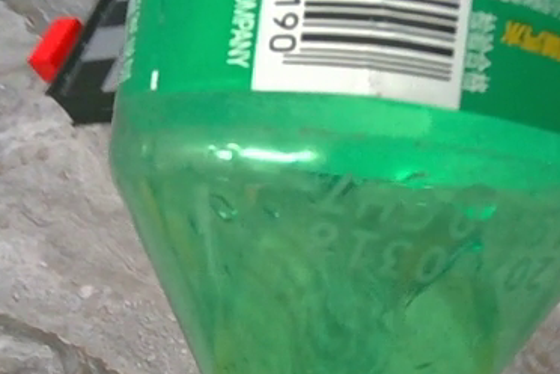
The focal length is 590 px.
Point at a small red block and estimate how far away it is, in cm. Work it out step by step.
Pixel: (56, 42)
Edge pixels: (37, 73), (70, 17)
Size in pixels = √((70 − 37)² + (73 − 17)²) = 65 px
Physical size ≈ 6.6 cm
Depth = focal length × physical size / size in pixels = 590 × 6.6 / 65 = 59.9 cm
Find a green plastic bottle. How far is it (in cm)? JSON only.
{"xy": [383, 213], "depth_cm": 5.8}
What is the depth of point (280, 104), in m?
0.06
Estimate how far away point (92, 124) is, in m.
0.52
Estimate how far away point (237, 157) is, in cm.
5.8
